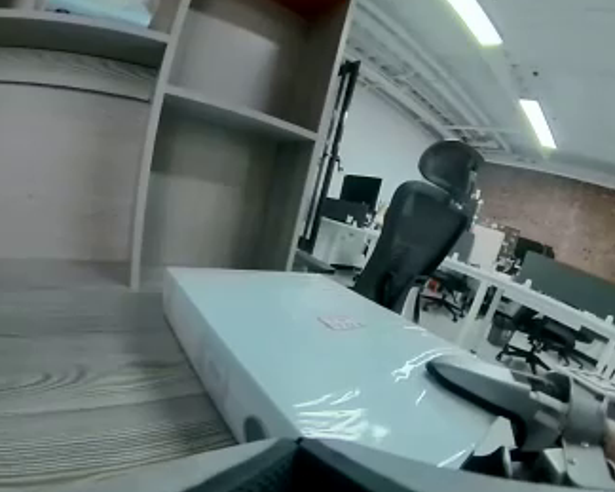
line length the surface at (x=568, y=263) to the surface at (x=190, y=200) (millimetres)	5261
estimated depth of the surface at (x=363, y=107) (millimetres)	3672
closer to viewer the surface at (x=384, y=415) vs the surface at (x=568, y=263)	surface at (x=384, y=415)
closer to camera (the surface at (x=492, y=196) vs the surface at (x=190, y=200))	surface at (x=190, y=200)
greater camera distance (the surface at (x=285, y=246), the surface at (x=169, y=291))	surface at (x=285, y=246)
